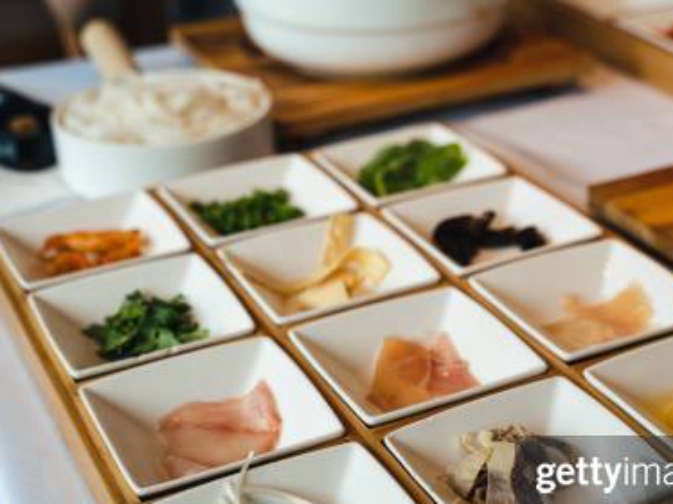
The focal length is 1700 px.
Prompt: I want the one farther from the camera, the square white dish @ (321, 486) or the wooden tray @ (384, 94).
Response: wooden tray

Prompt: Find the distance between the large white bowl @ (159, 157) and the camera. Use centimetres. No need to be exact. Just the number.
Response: 97

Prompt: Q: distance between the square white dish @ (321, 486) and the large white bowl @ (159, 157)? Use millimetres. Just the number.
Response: 315

